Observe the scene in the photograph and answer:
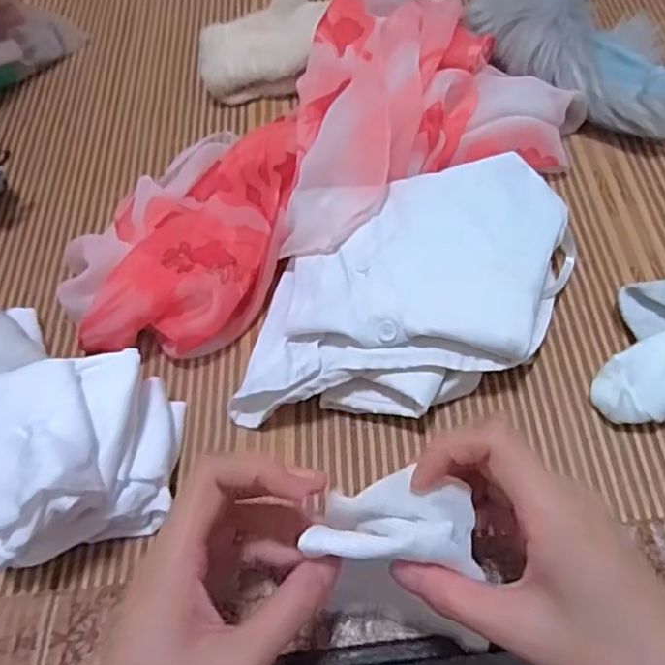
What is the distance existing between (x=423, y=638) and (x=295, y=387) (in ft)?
0.478

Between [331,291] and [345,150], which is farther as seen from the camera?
[345,150]

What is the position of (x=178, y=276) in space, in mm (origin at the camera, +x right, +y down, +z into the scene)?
(-94, -36, 401)

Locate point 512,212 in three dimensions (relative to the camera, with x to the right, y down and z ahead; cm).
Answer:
(11.6, -7.8, 38.9)

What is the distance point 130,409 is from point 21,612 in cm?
12.0

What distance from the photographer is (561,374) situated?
15.08 inches

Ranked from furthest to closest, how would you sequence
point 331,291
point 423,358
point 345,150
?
point 345,150 > point 331,291 > point 423,358

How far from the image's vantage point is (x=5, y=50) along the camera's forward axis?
56.6 centimetres

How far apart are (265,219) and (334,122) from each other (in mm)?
90

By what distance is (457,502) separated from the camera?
0.884 ft

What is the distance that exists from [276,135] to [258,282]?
0.336 feet

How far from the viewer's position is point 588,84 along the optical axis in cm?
44.7

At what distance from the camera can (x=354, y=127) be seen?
436 millimetres

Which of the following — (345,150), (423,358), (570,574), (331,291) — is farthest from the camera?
(345,150)

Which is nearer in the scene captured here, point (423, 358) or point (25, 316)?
point (423, 358)

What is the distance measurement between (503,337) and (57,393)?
0.238 metres

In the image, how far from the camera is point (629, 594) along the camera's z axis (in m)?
0.225

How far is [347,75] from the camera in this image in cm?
46.6

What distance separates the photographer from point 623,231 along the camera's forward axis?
42.6 cm

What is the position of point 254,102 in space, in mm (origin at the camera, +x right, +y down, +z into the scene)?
(-66, -199, 538)

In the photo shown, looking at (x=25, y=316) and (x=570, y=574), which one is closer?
(x=570, y=574)

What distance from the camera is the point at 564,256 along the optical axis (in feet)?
1.370

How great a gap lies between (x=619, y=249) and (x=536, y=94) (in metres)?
0.142
